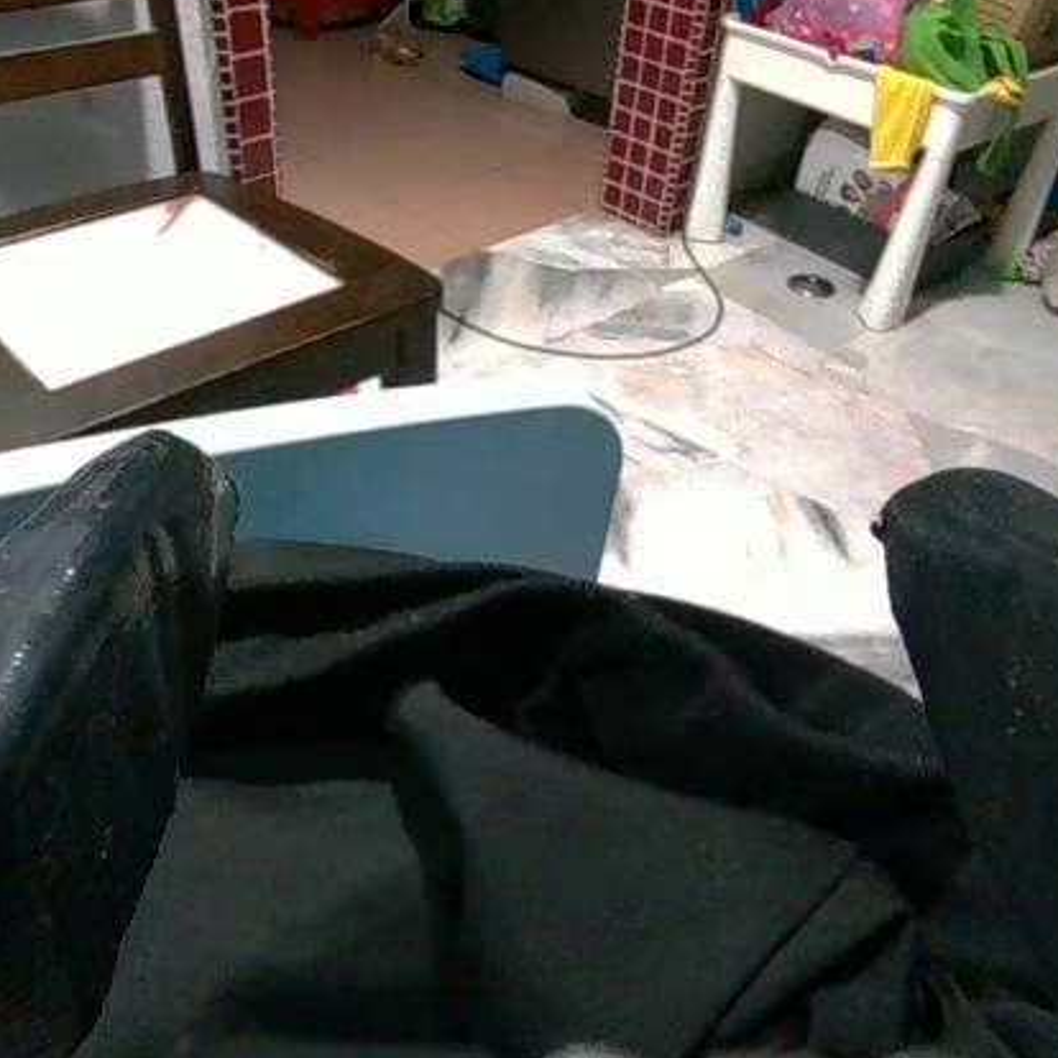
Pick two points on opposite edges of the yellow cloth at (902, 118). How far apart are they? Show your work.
Actual span ≈ 13.4 cm
Edge pixels: (897, 169), (907, 72)
Span in pixels = √((907 − 897)² + (169 − 72)²) = 98 px
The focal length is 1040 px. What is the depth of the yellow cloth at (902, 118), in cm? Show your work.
Depth = focal length × actual span / span in pixels = 1040 × 13.4 / 98 = 142.2 cm
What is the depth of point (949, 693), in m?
0.090
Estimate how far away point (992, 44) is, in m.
1.485
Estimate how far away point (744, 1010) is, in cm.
17.4
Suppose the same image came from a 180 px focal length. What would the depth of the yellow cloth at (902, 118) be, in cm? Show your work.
Depth = focal length × actual span / span in pixels = 180 × 13.4 / 98 = 24.6 cm
